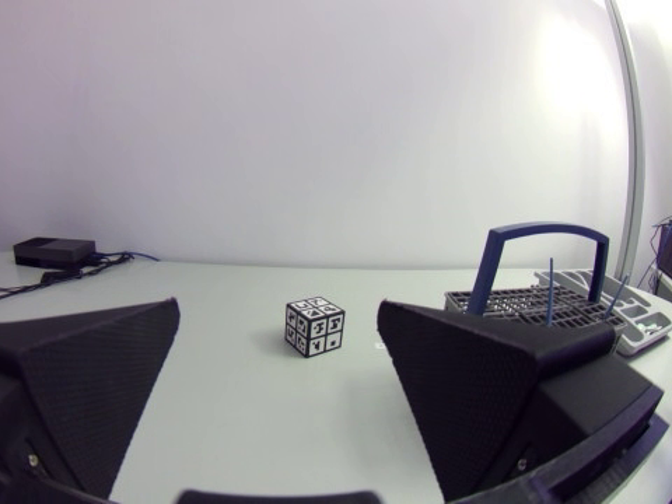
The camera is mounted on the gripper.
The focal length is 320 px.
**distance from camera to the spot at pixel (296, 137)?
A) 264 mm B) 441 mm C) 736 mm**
C

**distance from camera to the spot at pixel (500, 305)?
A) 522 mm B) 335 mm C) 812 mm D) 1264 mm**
B

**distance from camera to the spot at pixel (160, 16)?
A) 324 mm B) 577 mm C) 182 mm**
B

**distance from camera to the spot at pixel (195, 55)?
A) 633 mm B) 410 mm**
A

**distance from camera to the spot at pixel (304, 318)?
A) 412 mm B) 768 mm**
A

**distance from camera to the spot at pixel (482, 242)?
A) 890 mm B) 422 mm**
A

